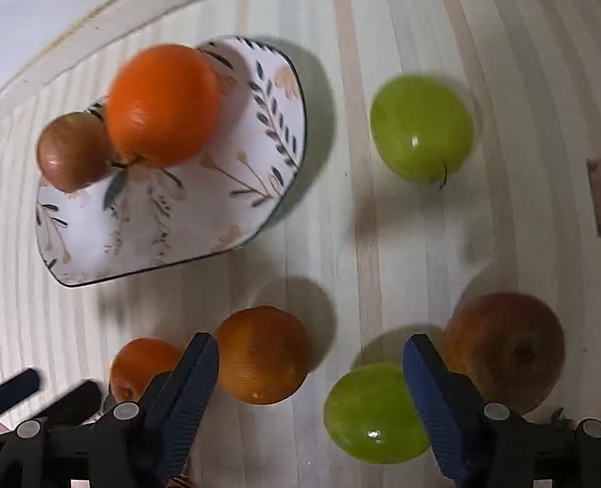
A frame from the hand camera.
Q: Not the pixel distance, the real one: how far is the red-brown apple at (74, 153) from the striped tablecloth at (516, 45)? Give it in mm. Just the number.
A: 323
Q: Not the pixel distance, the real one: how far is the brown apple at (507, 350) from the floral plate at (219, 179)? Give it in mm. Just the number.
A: 195
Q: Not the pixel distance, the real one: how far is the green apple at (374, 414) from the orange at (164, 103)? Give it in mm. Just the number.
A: 196
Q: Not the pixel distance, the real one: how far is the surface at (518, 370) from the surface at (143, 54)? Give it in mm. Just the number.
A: 260
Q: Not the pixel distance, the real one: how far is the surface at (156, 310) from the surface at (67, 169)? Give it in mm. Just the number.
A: 128
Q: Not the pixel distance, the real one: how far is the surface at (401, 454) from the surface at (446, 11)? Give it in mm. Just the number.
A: 275
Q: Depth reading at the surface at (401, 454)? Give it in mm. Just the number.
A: 147
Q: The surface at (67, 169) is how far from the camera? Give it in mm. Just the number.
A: 228
